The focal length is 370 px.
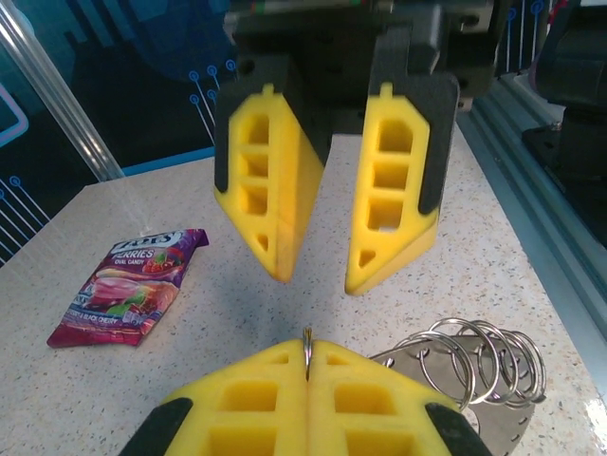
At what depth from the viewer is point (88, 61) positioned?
662 mm

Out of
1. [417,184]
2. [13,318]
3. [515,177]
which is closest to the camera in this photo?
[417,184]

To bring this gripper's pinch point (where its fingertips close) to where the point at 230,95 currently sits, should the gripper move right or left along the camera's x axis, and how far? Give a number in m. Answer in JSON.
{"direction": "left", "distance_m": 0.026}

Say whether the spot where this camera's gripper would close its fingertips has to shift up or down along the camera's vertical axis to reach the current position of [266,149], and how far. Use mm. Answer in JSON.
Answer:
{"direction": "up", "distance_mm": 60}

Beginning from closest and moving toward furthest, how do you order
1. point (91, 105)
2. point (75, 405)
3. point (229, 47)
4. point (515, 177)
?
point (75, 405)
point (515, 177)
point (229, 47)
point (91, 105)

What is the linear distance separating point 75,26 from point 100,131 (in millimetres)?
195

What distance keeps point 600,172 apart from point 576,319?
154 mm

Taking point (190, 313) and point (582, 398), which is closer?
point (582, 398)

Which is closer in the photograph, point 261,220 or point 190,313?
point 261,220

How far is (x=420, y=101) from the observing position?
10.5cm

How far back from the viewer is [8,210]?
59.5 cm

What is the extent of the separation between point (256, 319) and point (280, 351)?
0.26 metres

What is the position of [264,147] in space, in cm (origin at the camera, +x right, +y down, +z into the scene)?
(-1.3, -2.6, 12.2)

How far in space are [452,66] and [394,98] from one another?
3.9 cm

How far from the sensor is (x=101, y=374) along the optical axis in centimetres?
33.6

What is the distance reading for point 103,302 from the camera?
1.222 feet

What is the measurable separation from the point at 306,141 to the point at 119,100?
0.69 m

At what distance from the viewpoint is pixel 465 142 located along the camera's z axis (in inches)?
18.31

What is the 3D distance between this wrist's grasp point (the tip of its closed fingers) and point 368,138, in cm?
6.5

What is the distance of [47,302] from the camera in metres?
0.45

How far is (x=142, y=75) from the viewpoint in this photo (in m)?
0.67

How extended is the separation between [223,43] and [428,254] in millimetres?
503

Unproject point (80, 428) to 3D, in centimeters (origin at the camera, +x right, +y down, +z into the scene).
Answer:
(-18.1, 16.3, 29.7)

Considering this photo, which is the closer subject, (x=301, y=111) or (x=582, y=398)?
(x=301, y=111)

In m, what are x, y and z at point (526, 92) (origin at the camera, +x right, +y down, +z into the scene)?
(0.322, -0.194, 0.527)

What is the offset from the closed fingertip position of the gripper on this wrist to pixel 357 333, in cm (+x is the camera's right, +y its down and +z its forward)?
(4.1, 5.0, 19.9)

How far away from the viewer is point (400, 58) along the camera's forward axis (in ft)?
0.35
